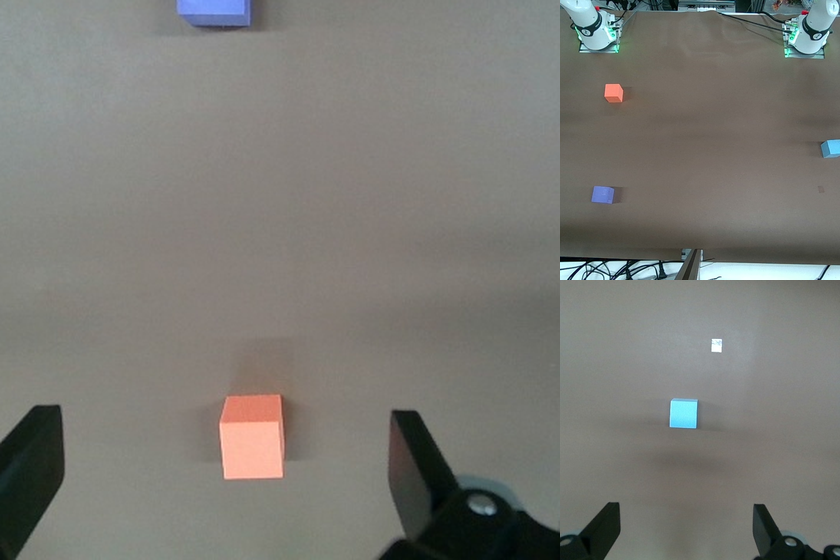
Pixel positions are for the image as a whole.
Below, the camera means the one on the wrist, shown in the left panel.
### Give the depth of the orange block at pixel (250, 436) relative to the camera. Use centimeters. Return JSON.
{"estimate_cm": 56.3}

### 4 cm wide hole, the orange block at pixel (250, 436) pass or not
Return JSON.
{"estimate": false}

